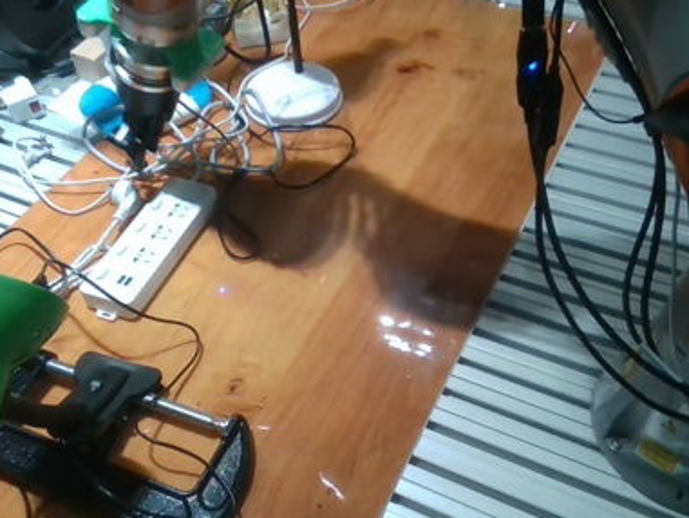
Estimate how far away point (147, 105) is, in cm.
96.7
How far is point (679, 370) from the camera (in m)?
0.696
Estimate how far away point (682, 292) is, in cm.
69.5
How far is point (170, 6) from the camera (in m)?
0.823
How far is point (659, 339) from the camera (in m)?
0.710
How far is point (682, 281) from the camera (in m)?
0.699
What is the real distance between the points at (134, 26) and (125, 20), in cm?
1.1
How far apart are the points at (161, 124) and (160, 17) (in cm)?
24.2
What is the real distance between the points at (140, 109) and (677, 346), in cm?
64.1
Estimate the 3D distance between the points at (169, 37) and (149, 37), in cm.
2.1
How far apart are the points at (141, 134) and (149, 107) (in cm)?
6.9
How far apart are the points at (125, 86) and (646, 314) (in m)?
0.616
